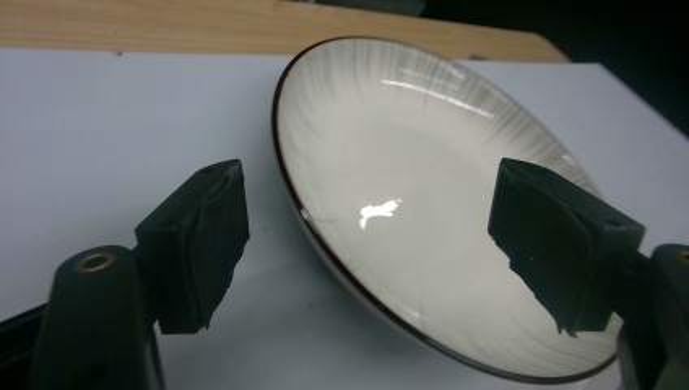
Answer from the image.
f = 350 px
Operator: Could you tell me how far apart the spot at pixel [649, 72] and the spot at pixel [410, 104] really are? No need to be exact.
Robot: 0.80 m
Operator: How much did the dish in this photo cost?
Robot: I can't tell the dish's price from the photo.
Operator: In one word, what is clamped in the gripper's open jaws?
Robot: Nothing
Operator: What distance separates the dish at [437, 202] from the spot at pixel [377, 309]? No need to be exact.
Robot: 0.10 m
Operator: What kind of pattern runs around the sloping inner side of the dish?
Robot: It has fine grey streaks that fan out toward the rim.
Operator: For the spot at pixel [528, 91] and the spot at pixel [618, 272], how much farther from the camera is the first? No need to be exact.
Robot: 0.27 m
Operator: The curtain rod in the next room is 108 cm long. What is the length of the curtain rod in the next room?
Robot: The curtain rod is 108 cm long.
